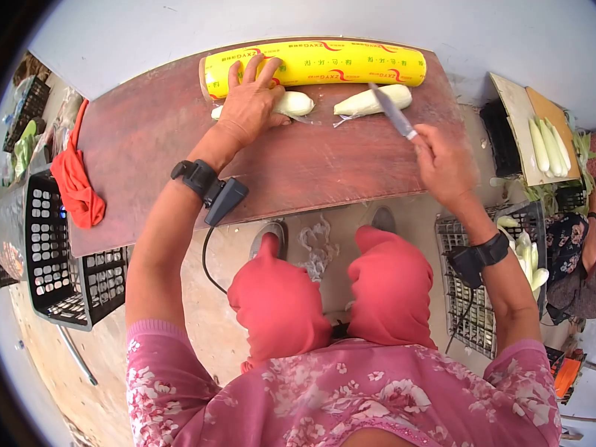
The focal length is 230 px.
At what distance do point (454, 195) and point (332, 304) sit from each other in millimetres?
507

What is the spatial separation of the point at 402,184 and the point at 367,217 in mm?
288

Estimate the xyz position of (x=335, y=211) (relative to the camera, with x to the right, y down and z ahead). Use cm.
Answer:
(11.0, -3.5, 67.2)

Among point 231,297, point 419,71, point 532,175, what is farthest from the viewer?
point 532,175

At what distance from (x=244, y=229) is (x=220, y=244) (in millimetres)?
90

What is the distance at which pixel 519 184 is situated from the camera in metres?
0.76

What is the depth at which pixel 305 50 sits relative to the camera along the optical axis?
29.7 cm

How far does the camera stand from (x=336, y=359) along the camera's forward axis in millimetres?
232

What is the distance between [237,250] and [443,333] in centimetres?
81.1

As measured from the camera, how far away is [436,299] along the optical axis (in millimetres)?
698

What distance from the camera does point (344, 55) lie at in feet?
1.00

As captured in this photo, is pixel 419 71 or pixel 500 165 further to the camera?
pixel 500 165

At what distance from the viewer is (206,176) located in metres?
0.27

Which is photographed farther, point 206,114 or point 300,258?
point 300,258

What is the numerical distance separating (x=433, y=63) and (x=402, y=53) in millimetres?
198

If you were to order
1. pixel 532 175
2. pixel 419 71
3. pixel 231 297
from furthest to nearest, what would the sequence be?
pixel 532 175 → pixel 419 71 → pixel 231 297

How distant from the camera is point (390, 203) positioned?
68.8cm

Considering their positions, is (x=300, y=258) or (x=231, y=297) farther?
(x=300, y=258)

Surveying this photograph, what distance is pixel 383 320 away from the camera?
0.26 m

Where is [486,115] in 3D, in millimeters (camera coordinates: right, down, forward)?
(864, -530, 718)

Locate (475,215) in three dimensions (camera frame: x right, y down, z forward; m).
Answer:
(0.233, -0.012, 0.236)

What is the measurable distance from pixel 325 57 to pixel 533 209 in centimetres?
83.2

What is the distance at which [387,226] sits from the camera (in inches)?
25.78
